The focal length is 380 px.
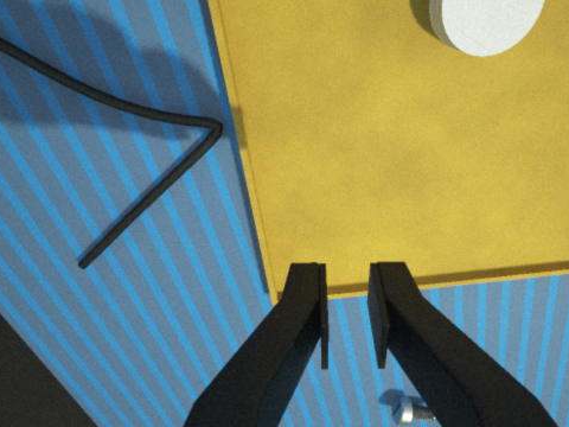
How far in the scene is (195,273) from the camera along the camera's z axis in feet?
0.85

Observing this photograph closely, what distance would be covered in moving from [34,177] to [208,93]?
11.3 cm

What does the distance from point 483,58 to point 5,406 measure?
59.6 cm

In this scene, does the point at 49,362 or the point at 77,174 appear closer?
the point at 77,174

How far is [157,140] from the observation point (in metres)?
0.21

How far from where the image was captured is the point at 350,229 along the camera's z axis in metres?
0.23

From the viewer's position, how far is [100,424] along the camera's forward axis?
13.57 inches

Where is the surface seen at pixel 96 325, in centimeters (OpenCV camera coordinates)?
(-13.5, 8.1, 28.4)

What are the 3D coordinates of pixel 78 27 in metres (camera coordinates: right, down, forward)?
(-0.097, -0.088, 0.186)

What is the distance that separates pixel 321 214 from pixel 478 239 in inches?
4.11

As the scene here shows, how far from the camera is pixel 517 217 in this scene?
22.7cm

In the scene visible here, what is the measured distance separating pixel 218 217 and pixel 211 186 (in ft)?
0.07

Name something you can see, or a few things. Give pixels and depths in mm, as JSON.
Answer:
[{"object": "tray", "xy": [455, 138], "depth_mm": 203}, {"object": "bolt", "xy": [409, 410], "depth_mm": 303}]

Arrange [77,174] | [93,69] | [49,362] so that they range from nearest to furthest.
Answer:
[93,69]
[77,174]
[49,362]

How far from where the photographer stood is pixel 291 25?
0.587ft

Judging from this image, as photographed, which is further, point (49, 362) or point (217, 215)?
point (49, 362)

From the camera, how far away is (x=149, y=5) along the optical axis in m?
0.18

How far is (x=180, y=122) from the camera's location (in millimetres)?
202
